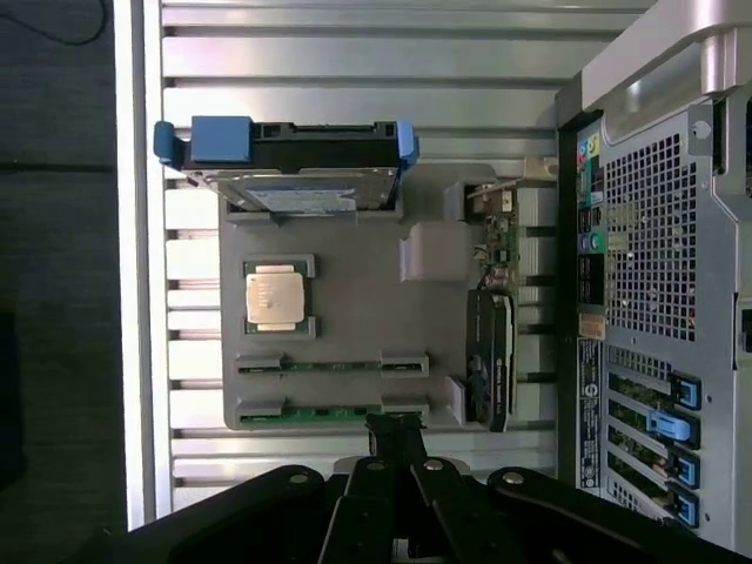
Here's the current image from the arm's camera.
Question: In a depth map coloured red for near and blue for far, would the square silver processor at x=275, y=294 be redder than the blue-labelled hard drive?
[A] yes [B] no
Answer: [B] no

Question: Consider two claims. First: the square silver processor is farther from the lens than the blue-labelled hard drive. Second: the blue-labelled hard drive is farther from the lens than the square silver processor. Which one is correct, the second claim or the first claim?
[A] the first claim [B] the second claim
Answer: [A] the first claim

